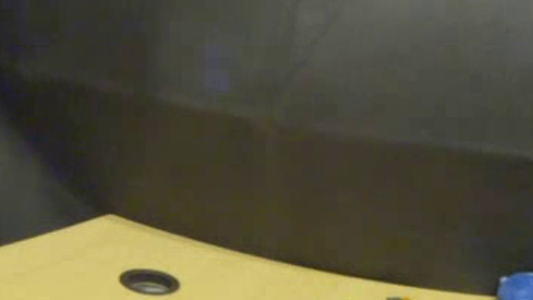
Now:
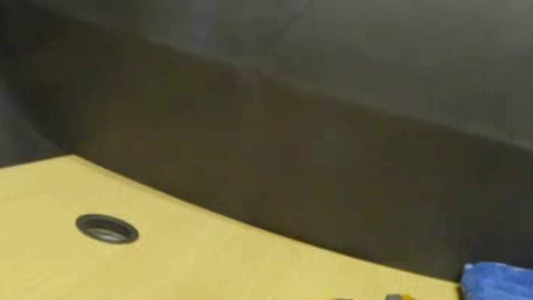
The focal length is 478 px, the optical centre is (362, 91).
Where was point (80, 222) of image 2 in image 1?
[123, 278]
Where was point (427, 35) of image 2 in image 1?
[430, 61]
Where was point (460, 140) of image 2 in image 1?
[478, 159]
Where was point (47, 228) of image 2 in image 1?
[92, 287]
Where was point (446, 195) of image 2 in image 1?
[473, 214]
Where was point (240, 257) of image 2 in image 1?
[281, 295]
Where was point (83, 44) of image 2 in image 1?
[102, 107]
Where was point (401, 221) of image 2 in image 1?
[433, 243]
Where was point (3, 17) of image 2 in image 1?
[22, 88]
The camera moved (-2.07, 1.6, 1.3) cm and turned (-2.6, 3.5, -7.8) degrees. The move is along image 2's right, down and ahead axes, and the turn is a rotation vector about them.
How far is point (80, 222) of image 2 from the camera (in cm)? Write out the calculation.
In image 1: (123, 278)
Lens distortion: too large to triangulate
Depth by eye ≈ 36.6 cm
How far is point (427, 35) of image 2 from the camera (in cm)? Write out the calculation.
In image 1: (430, 61)
Lens distortion: too large to triangulate
Depth by eye ≈ 50.6 cm
